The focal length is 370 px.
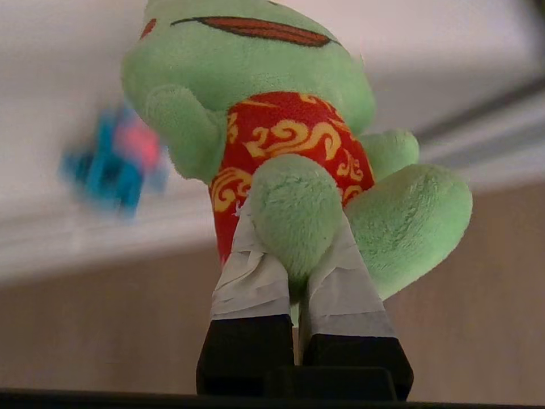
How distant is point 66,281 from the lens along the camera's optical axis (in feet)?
2.09

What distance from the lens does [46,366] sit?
0.60 meters

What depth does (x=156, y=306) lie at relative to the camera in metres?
0.69

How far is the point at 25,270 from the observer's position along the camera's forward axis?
1.868 feet

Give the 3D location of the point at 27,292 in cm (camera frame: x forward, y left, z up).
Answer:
(61.1, 42.3, -15.2)

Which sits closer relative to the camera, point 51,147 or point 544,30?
point 544,30

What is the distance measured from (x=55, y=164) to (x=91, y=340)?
1.034 ft

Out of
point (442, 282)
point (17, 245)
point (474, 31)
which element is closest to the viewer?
point (474, 31)

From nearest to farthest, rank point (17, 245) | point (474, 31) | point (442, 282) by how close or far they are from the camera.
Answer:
point (474, 31) → point (17, 245) → point (442, 282)

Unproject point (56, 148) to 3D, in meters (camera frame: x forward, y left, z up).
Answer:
(0.613, 0.370, 0.096)

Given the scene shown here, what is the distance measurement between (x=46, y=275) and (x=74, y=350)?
0.14 meters

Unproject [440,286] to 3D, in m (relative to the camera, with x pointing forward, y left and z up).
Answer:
(0.970, -0.427, -0.209)

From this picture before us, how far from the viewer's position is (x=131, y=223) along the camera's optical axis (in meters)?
0.65

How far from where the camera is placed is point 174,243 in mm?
671

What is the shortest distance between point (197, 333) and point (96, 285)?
0.21m

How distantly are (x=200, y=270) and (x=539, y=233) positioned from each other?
1.05 meters

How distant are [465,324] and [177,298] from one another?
74.3cm

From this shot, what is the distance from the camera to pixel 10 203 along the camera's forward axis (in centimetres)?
57.2

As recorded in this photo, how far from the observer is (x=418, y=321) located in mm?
920

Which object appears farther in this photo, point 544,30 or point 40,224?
point 40,224

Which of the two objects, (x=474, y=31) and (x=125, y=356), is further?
(x=125, y=356)

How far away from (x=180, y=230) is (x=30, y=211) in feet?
0.81

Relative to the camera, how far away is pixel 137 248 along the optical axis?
643 mm
